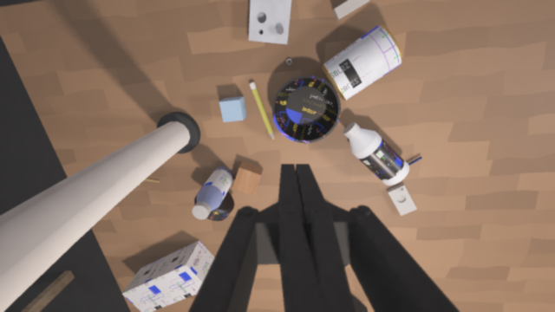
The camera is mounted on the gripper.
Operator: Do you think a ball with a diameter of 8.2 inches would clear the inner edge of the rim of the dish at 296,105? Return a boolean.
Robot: False
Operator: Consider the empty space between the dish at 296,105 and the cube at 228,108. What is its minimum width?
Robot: 2.3 inches
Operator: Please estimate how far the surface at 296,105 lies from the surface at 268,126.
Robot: 2.8 inches
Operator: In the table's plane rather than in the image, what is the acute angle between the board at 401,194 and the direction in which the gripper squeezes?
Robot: 57 degrees
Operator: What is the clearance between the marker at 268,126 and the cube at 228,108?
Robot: 0.8 inches
